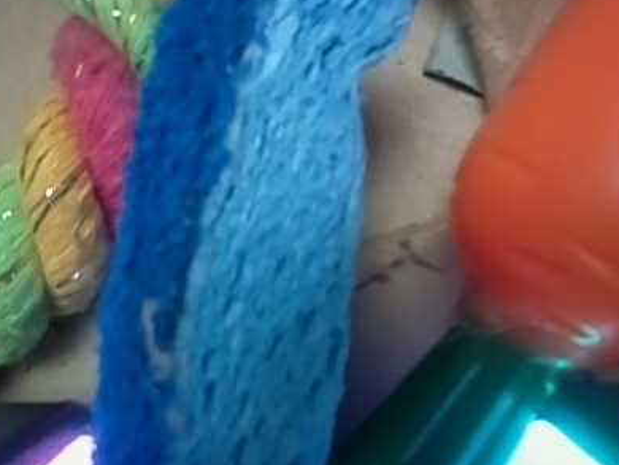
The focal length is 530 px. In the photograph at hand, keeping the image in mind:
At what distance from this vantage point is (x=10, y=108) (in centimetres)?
7.1

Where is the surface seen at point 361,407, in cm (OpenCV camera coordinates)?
(0.6, 2.2, 6.4)

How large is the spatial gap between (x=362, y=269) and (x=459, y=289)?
12mm

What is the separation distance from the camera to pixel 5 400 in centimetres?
6.6

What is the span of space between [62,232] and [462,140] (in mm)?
49

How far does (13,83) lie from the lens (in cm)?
7.1

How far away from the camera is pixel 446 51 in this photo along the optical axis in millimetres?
67

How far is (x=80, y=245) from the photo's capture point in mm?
55

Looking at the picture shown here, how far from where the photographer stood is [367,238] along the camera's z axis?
66mm

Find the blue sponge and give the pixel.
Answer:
(224, 292)

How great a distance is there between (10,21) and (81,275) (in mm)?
43

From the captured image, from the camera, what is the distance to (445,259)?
0.214 feet

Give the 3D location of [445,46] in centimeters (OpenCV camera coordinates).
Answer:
(1.7, -2.4, 6.8)

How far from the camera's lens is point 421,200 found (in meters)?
0.066
